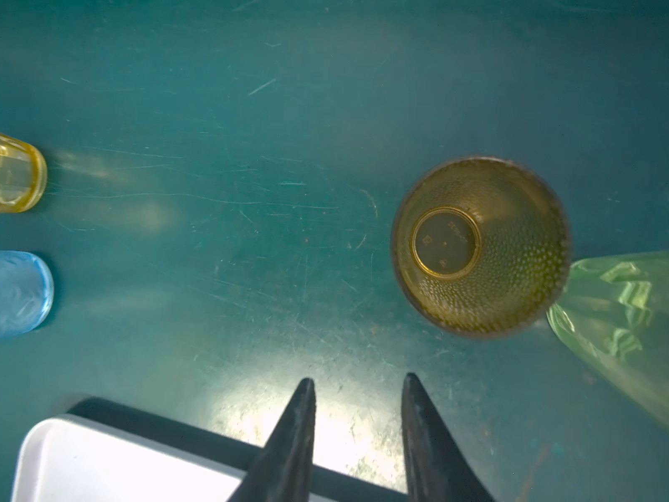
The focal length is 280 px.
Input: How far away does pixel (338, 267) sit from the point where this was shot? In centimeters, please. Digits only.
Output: 20.9
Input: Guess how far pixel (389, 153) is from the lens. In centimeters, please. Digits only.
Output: 19.9
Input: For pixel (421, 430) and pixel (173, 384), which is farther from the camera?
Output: pixel (173, 384)
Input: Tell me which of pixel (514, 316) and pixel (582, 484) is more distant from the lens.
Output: pixel (582, 484)
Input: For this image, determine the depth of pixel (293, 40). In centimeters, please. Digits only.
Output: 21.1
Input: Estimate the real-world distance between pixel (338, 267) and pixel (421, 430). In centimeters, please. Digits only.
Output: 14.1
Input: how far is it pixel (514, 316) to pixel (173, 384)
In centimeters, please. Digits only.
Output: 24.8
